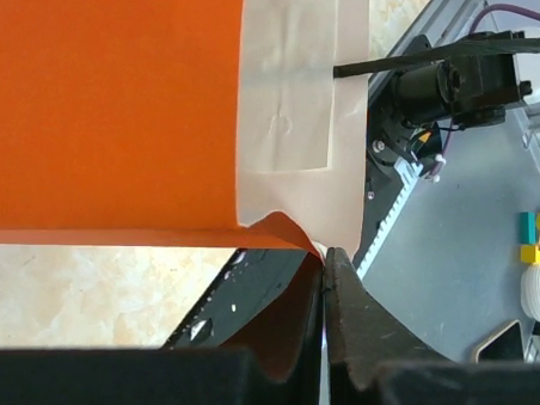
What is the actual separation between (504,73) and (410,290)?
0.256 m

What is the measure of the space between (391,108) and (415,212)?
0.126 metres

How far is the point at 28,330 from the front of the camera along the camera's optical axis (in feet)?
1.054

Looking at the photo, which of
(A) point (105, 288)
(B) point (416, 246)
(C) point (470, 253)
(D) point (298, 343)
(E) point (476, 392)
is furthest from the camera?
(C) point (470, 253)

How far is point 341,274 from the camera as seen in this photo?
0.391 feet

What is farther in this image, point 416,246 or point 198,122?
point 416,246

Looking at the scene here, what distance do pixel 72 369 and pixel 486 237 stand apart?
75.1cm

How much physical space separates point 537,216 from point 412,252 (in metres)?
0.362

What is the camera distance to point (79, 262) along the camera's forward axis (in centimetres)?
34.4

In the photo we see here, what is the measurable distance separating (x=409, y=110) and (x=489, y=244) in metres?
0.278

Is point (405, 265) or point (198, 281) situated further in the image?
point (405, 265)

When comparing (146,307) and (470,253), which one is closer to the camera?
(146,307)

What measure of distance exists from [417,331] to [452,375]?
586 millimetres

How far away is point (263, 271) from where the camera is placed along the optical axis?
44.0cm

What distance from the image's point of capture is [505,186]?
76.4 cm

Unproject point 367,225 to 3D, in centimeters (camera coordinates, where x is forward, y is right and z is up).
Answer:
(52.9, 10.1, -2.4)

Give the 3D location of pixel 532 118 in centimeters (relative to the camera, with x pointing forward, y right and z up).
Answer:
(84.2, 45.1, 14.4)

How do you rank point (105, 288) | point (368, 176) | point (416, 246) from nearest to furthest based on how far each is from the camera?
point (105, 288) < point (368, 176) < point (416, 246)

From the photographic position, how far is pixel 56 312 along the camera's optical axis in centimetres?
33.3

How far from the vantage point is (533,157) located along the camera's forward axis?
847mm

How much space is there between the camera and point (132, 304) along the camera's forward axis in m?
0.365

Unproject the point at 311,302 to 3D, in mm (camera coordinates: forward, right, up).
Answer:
(102, 8, -20)

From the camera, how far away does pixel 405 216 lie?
0.581 m
